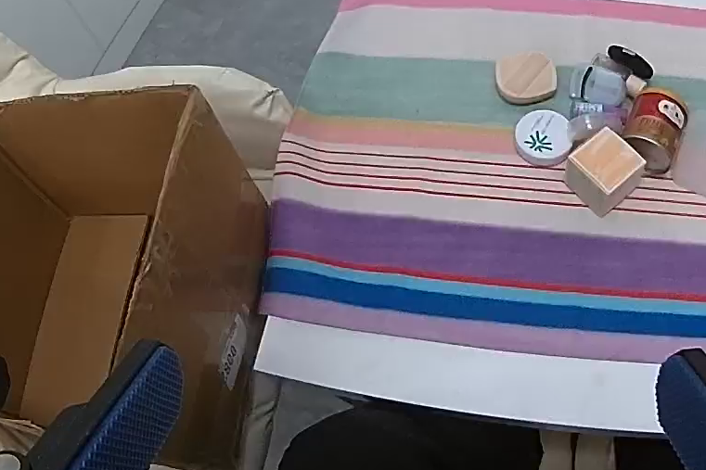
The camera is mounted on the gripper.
Question: In a y-up frame laid over the photo, is the y component of the offset vector from the pale wooden cube seen at [606, 171] toward the flat rounded wooden lid seen at [525, 81] negative or positive? Answer in JSON.
Answer: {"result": "positive"}

Question: If the photo is revealed on screen with an upward wipe, which of the pale wooden cube seen at [606, 171] or the flat rounded wooden lid seen at [525, 81] shows up first? Answer in JSON.
Answer: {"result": "the pale wooden cube"}

Question: Picture this frame reflected across its vertical center line. On which side of the black cap seen at [631, 61], right or left, does the flat rounded wooden lid seen at [525, 81] land? Answer in JSON.
Answer: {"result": "right"}

Question: Coming at the flat rounded wooden lid seen at [525, 81] from the same side as the black cap seen at [631, 61]: is that the left or right in the camera image? Answer in JSON.
Answer: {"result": "right"}

